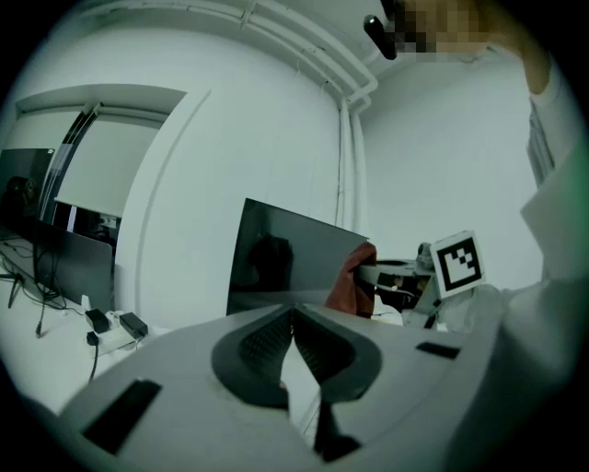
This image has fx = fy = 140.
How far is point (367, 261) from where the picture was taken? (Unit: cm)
21.2 centimeters
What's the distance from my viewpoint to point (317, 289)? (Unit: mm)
487 millimeters
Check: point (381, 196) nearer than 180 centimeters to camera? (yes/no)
yes
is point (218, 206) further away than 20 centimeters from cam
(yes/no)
yes
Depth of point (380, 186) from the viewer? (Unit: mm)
1010 millimeters
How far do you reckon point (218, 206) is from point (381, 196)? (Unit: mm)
1138 millimeters
